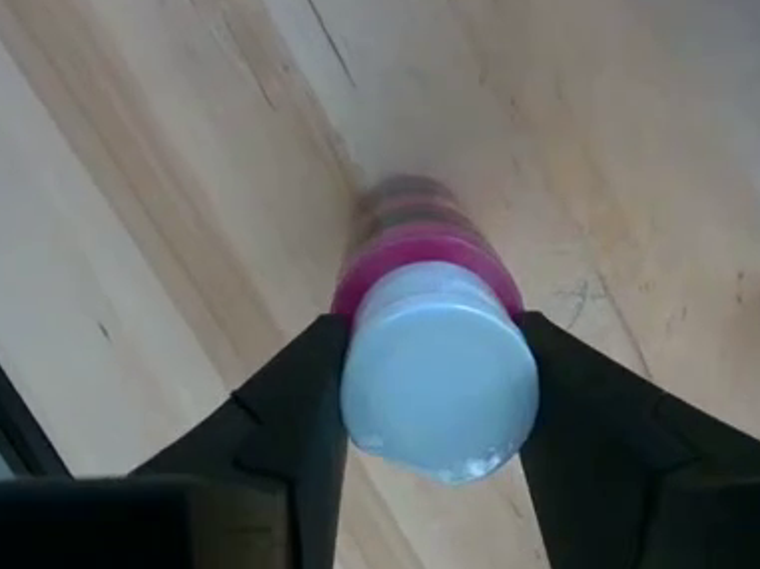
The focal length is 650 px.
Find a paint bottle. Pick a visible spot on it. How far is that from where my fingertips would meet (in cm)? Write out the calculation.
Where the fingertips would meet: at (442, 347), depth ≈ 10.9 cm
Paint bottle: at (437, 394), depth ≈ 8.7 cm
Ahead = object depth − fingertip depth = 8.7 − 10.9 = -2.2 cm
Right of the fingertips ≈ -0.3 cm
Down from the fingertips ≈ 0.2 cm
Distance = √(ahead² + right² + down²) = √((-2.2)² + (-0.3)² + 0.2²) = 2.2 cm
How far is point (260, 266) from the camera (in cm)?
19.3
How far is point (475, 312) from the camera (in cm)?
8.6
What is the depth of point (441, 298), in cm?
8.7
